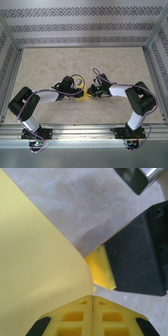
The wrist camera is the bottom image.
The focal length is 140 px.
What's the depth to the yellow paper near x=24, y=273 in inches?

5 in

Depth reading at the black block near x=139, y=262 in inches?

4 in

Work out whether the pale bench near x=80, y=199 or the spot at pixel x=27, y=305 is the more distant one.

the pale bench near x=80, y=199

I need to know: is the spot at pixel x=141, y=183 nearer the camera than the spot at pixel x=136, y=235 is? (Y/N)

N

